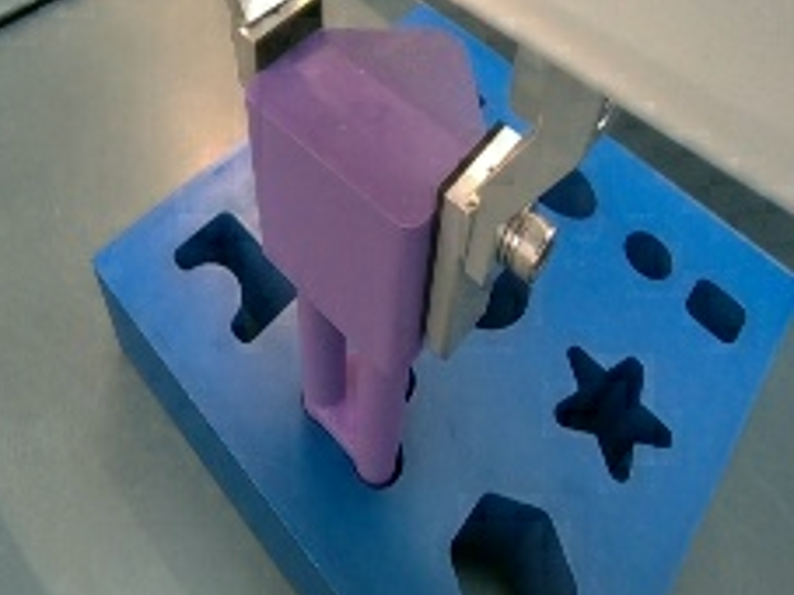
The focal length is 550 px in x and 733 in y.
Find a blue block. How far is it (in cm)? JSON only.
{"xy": [578, 533], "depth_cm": 19.0}
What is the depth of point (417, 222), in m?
0.110
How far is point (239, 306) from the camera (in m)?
0.224
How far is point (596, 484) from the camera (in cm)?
19.8
